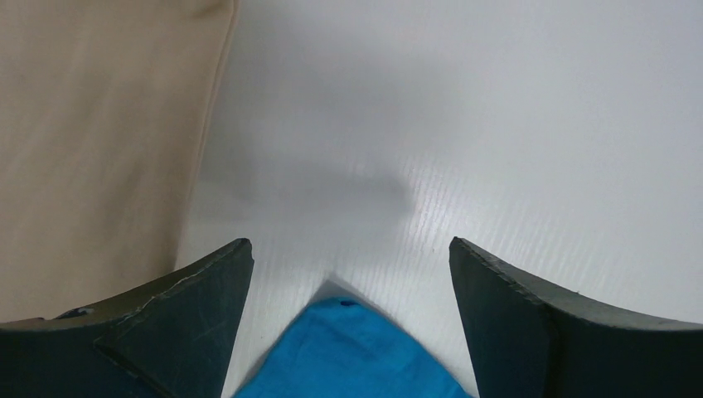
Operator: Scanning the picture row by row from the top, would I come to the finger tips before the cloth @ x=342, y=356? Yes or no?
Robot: Yes
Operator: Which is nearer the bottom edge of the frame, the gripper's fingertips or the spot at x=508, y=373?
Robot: The spot at x=508, y=373
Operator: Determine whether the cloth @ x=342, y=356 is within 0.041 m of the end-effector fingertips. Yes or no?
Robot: No
